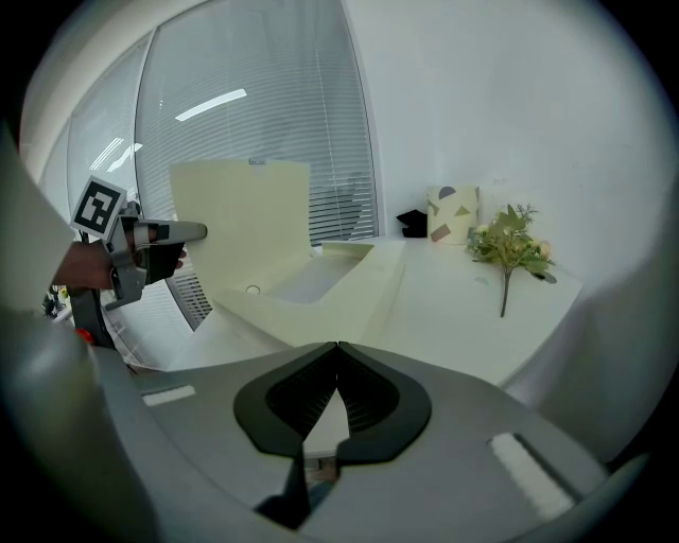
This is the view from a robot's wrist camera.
the point at column 365, row 182 depth from viewpoint: 0.599 meters.
the point at column 460, row 322 or the point at column 396, row 136 farther away: The point at column 396, row 136.
sensor-to-point at column 418, row 297 distance: 0.249 meters.
the point at column 455, row 219 depth: 0.417 meters.
distance camera to the point at column 303, row 158: 0.534 meters.
lens-to-point at column 435, row 304 distance: 0.225 meters.
